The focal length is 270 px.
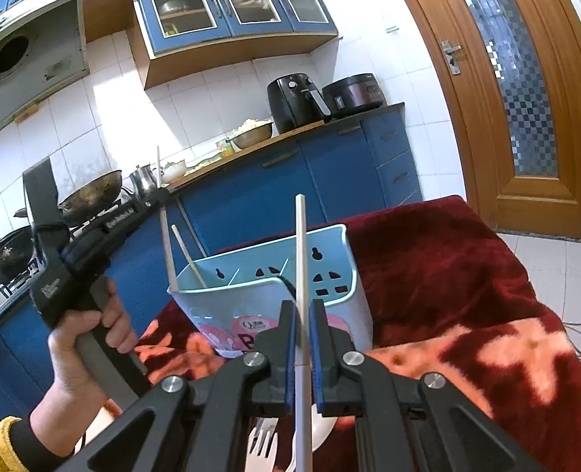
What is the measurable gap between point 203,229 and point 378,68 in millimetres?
1280

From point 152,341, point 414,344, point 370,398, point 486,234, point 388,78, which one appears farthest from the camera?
point 388,78

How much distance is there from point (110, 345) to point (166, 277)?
22.86 inches

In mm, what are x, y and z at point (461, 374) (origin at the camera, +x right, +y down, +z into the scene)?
(130, 105, 151)

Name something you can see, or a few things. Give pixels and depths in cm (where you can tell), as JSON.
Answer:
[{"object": "white fork", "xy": [262, 459], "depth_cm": 14.7}, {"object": "white spoon", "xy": [321, 429], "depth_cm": 15.9}, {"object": "holder", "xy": [334, 286], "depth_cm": 26.6}, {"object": "wok", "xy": [91, 195], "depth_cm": 66.5}, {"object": "air fryer", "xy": [295, 104], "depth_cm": 111.5}, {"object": "wooden door", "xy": [515, 91]}]

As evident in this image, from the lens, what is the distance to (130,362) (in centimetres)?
17.1

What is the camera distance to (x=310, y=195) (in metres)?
0.969

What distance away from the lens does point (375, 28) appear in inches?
42.34

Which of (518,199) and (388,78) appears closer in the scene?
(518,199)

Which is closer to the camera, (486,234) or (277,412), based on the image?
(277,412)

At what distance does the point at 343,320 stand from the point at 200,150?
1207 mm

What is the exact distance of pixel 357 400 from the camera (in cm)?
6.4

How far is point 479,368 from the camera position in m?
0.146

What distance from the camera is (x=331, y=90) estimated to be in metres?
1.254

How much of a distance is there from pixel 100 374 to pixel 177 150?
1.185 m

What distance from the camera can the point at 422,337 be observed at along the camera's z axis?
22.4 cm

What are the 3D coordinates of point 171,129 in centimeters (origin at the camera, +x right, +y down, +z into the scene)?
(-57.0, -51.1, 110.9)

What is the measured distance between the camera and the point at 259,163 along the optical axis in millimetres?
838
